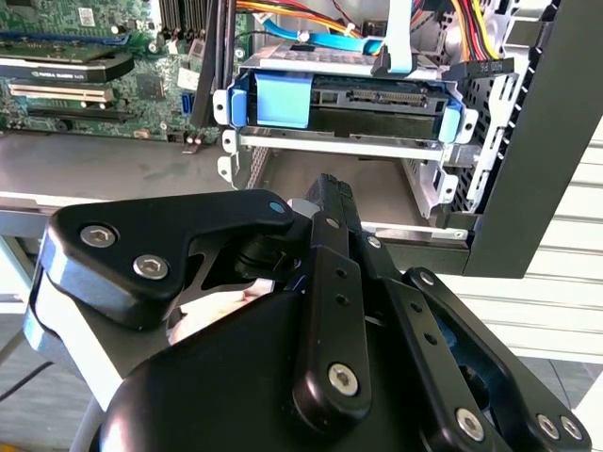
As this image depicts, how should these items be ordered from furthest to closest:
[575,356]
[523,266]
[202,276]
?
[575,356] > [523,266] > [202,276]

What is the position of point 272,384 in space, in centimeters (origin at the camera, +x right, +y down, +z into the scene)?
(-0.5, 2.8, 6.6)

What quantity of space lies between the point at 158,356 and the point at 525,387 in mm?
82

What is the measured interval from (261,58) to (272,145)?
0.04m

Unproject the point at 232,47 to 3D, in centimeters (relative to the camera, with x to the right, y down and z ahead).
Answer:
(-4.4, -11.4, 23.9)

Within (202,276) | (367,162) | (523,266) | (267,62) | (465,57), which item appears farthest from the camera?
(367,162)

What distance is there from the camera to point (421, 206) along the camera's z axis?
0.23 metres

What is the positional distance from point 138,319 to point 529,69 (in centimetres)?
17.7

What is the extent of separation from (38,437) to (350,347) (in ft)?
9.05

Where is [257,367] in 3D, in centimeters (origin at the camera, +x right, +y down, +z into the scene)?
(-0.8, 2.6, 6.8)

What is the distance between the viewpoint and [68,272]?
74mm

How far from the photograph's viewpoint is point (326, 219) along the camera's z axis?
0.12 meters

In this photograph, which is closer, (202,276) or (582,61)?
(202,276)

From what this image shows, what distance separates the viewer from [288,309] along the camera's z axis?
8.6 centimetres

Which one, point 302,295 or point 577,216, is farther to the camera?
point 577,216

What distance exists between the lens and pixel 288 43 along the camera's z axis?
24.6cm

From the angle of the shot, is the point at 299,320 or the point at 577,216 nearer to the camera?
the point at 299,320

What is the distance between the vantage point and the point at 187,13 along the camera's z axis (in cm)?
28.8

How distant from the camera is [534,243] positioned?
0.20 meters

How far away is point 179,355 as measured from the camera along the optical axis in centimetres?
6.3

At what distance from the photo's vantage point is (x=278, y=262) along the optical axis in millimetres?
120

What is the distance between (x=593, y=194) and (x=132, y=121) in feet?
1.49
